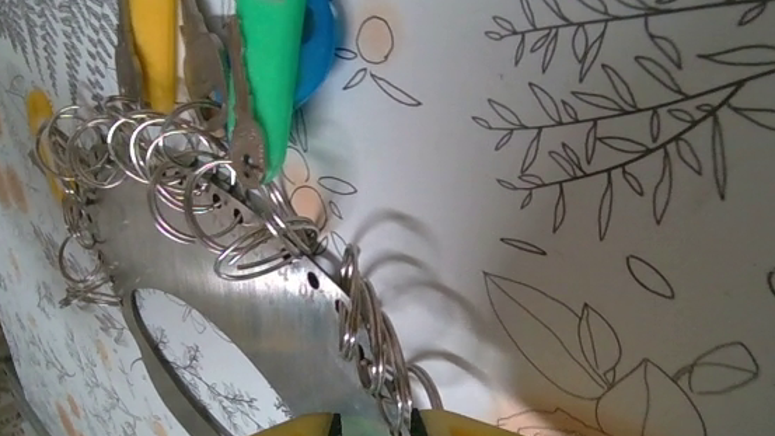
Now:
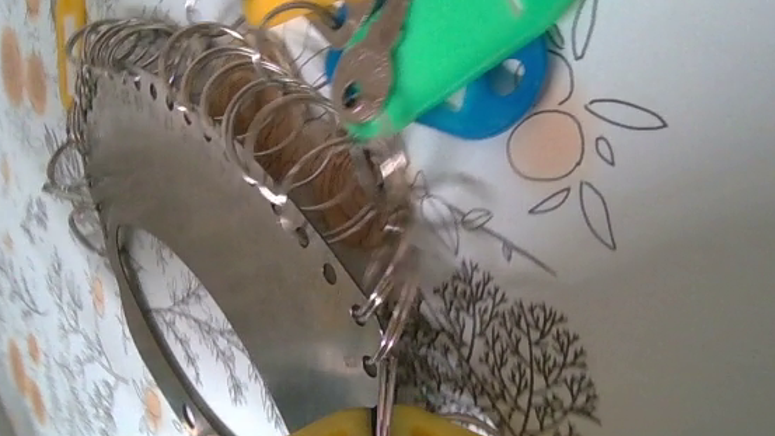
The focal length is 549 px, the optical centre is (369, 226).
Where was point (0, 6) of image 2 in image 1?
out of view
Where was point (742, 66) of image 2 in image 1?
[376, 151]
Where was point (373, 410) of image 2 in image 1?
on the gripper
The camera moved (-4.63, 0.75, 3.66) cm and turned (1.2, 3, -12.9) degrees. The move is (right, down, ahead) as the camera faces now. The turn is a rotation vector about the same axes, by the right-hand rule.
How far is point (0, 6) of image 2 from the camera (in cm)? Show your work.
Same point in image 1: out of view, so can't triangulate
Depth by eye ≈ 27.9 cm
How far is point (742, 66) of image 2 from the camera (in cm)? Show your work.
Same point in image 1: (376, 151)
Lens distortion: small
With the camera's turn undone = (376, 151) rotated by (-1.2, -3, 12.9) degrees = (363, 163)
Parallax in x = 363 − 742 = -379 px
Pixels from centre = 363 − 369 = -6 px
Depth = (focal length × move right − pixels from centre × move ahead) ÷ parallax = (549 × (-4.63) − (-6) × 3.66) ÷ (-379) = (-2541.87 − (-21.96)) ÷ (-379) = -2519.91 ÷ (-379) = 6.6 cm
